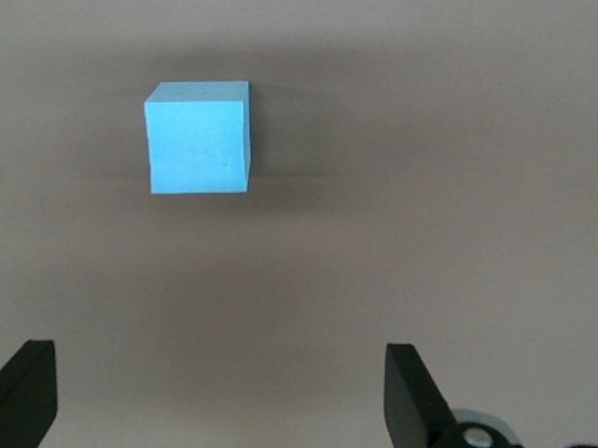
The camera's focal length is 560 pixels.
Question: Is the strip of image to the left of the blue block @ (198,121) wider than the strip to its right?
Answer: no

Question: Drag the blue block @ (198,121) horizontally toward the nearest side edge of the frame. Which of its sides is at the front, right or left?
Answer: left

